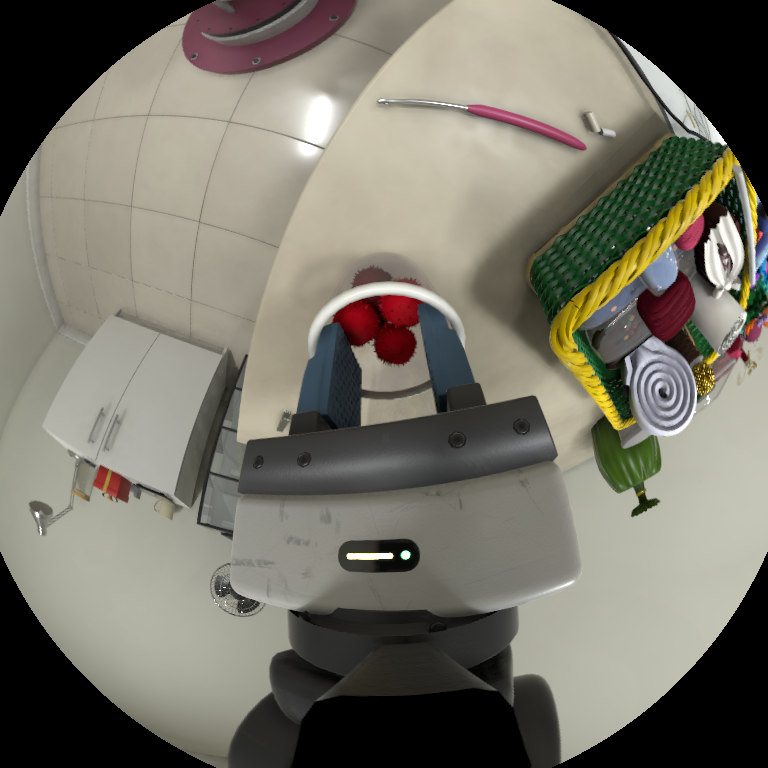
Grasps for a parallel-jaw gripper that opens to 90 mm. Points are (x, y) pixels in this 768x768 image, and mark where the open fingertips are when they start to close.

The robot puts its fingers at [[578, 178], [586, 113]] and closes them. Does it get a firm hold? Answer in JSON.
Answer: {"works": false, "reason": "off_balance"}

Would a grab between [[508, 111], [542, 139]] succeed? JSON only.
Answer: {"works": false, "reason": "too_narrow"}

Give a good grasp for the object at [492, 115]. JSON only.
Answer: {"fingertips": [[492, 137], [495, 94]]}

